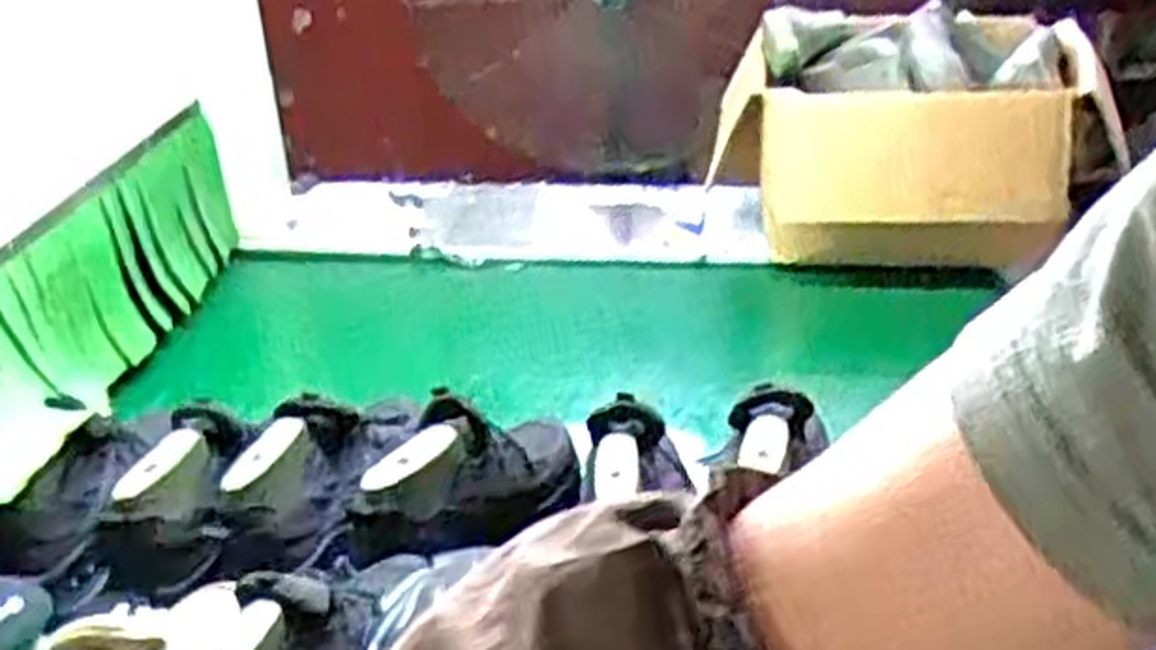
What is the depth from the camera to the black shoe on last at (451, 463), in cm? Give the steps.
Opposite edges: (358, 483), (580, 482)
True size parallel to the image plane ≈ 20.1 cm
Apparent size = √((580 − 358)² + (483 − 482)²) = 222 px
Focal length ≈ 1230 px
Depth = focal length × true size / apparent size = 1230 × 20.1 / 222 = 111.4 cm
